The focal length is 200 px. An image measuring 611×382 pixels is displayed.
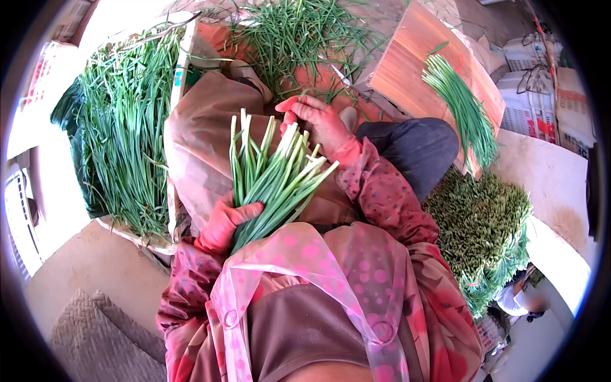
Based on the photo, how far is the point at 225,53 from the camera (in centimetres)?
57.3

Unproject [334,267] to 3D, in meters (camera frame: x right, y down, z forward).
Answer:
(0.028, 0.069, 0.168)

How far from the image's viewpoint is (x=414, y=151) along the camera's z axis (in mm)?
359

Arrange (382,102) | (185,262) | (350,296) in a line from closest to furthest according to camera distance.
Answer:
(350,296) → (185,262) → (382,102)

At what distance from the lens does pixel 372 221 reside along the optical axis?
0.33m

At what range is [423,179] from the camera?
0.36 metres

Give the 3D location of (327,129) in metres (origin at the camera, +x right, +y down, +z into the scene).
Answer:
(0.036, -0.096, 0.284)

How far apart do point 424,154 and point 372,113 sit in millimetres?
438

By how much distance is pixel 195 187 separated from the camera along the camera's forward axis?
34.3cm

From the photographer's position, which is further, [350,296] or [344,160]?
[344,160]

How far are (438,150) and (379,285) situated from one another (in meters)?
0.31

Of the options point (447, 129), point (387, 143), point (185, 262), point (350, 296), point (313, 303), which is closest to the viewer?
point (350, 296)

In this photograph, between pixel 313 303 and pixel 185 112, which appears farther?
pixel 185 112

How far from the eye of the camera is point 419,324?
0.13 m

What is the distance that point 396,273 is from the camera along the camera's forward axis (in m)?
0.19

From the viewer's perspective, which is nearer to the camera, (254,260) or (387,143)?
(254,260)

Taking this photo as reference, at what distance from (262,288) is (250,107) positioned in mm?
469

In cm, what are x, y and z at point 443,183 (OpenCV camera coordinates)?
(69.3, -4.5, 79.1)

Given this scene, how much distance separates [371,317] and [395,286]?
46 mm

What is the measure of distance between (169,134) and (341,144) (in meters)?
0.32

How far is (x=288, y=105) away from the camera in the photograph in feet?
0.93

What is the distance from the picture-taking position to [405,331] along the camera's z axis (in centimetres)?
13.3

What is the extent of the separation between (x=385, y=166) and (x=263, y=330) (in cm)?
31.5
